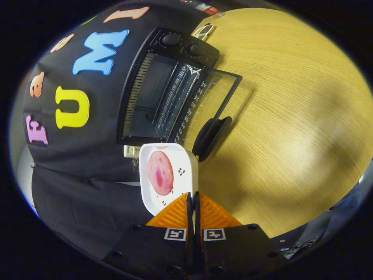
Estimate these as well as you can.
(1) Depth-wise, which is further back, the open toaster oven at (162,97) or the point at (294,89)?
Solution: open toaster oven at (162,97)
(2) Camera-to-point at (149,229) range? In mm, please.
Solution: 60
(3) Compare the depth of the point at (258,65) and the point at (278,64). Which is farther?
Solution: point at (258,65)
(4) How far is the point at (147,106) from where the picture was taken? In mm, please.
Solution: 494
(5) Need to know if the point at (261,111) is further from the camera than the point at (224,166). Return a boolean.
Solution: false
